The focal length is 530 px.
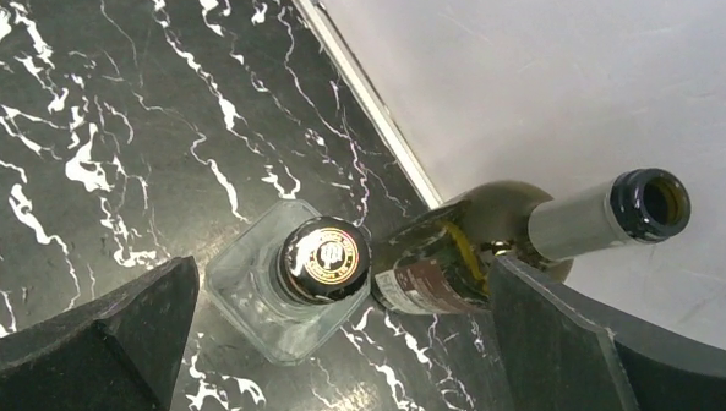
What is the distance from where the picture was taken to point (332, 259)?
17.5cm

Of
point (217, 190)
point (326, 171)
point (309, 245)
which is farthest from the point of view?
point (326, 171)

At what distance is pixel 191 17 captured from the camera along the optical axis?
1.545 feet

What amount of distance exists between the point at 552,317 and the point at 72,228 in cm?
40.3

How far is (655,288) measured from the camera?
0.34 metres

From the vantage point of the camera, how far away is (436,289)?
328 mm

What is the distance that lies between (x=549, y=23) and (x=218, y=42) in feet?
0.96

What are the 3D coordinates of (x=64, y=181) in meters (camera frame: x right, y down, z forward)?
(-0.238, -0.019, 0.413)

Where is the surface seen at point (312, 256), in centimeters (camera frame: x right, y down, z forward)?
(-1.7, 1.7, 17.4)

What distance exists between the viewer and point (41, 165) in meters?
0.41

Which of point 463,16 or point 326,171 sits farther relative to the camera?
point 326,171

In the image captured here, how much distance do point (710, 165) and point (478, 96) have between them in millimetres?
168

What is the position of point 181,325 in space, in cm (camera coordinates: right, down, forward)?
(-4.7, 3.1, 13.6)

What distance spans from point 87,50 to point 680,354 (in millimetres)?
482

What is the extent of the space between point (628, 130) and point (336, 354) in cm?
27.9

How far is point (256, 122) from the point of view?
18.38 inches

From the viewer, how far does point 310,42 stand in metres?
0.50

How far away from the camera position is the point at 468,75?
393 millimetres

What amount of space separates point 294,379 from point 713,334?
0.29 m

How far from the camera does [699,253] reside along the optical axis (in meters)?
0.29

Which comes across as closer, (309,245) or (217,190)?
(309,245)

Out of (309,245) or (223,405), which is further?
(223,405)

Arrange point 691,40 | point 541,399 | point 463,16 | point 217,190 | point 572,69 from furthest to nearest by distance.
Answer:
1. point 217,190
2. point 463,16
3. point 572,69
4. point 691,40
5. point 541,399
